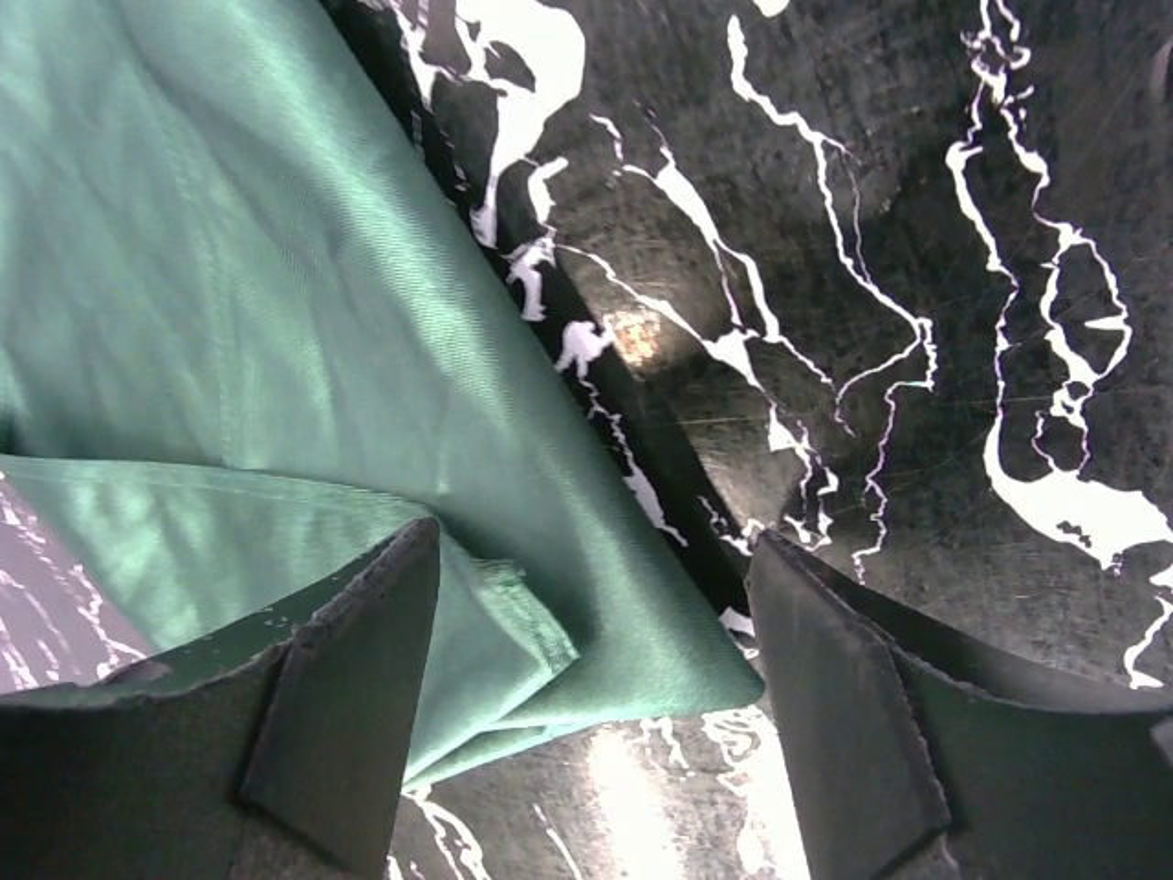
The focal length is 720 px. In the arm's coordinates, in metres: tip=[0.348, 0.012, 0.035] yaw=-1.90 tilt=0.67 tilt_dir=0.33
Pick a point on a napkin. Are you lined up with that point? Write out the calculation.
Napkin: at (241, 312)
Going straight down, the gripper lands at: (595, 531)
Error right in the picture: about -0.120 m
Error up in the picture: about 0.036 m
Picture right, in the arm's axes = (cos(yaw), sin(yaw)) = (cos(-1.90), sin(-1.90)) = (-0.323, -0.946)
Picture up, in the arm's axes = (-sin(yaw), cos(yaw)) = (0.946, -0.323)
Move = error right * picture right + error up * picture up = -0.120 * (-0.323, -0.946) + 0.036 * (0.946, -0.323) = (0.073, 0.102) m
Target = tip + move = (0.348, 0.012) + (0.073, 0.102) = (0.421, 0.114) m
Distance to move = sqrt(0.073^2 + 0.102^2) = 0.125 m
Lined up (within 0.02 m)? 0.125 >= 0.02, so no
